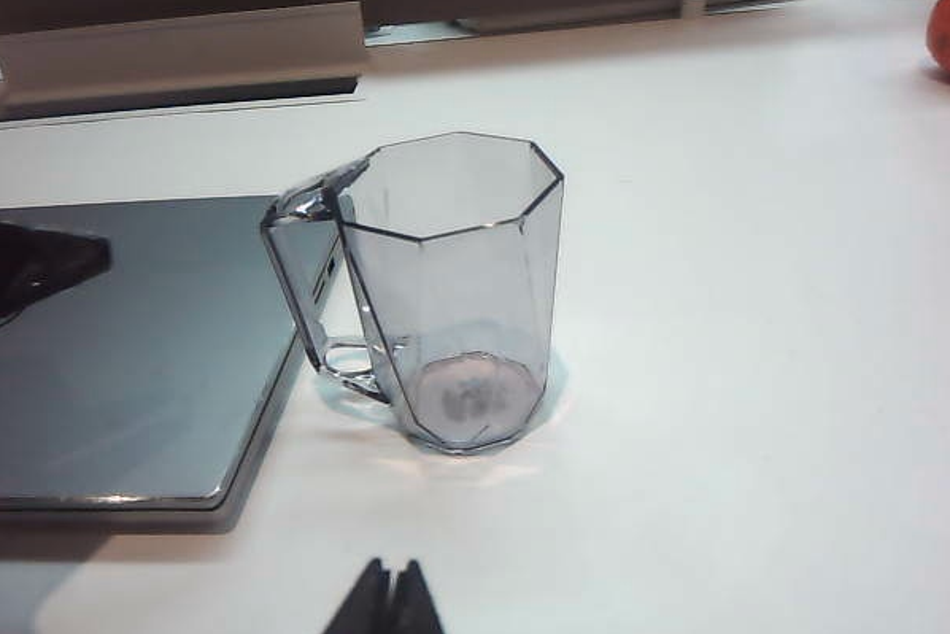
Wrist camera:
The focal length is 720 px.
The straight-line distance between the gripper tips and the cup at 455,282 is 141 millimetres.
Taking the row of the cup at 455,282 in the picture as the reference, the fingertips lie below it.
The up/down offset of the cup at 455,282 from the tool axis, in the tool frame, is 30 millimetres down.
